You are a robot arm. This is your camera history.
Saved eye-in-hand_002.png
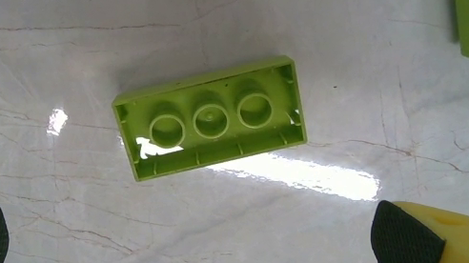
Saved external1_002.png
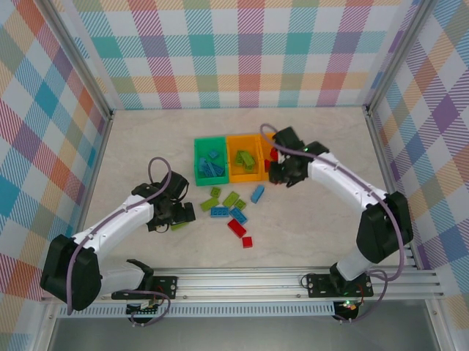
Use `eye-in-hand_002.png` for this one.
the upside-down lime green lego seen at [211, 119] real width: 32 millimeters.
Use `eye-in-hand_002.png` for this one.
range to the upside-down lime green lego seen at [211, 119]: 137 millimeters.
